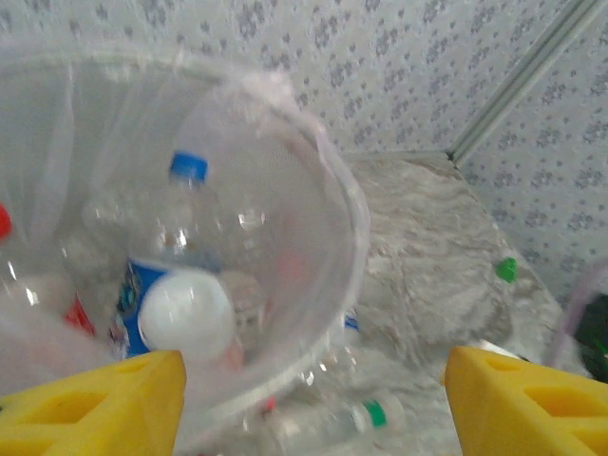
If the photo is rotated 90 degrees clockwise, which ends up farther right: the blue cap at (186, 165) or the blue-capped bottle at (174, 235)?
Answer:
the blue cap
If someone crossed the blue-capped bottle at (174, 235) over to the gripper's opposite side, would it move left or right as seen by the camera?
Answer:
right
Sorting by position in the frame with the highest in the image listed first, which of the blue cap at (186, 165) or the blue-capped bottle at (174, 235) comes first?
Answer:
the blue cap
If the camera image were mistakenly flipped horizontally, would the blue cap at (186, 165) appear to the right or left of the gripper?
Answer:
right
